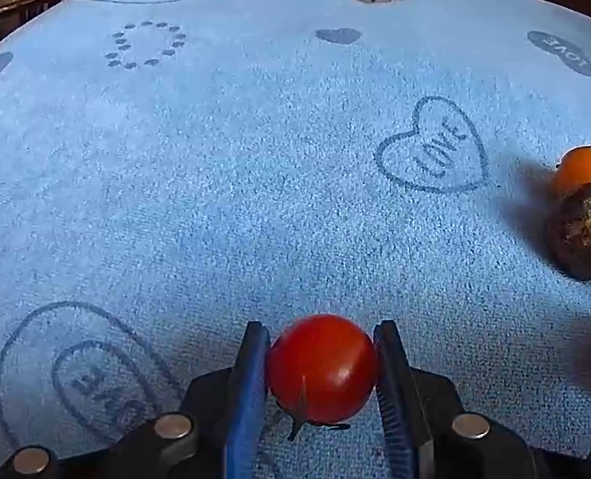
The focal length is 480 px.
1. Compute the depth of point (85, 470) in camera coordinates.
7.0 cm
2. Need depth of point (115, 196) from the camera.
18.9 cm
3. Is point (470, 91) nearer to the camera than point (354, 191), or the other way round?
point (354, 191)
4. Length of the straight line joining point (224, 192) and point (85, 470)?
14.1 cm
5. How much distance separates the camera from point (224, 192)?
19.8 cm
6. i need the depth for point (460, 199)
21.0 cm
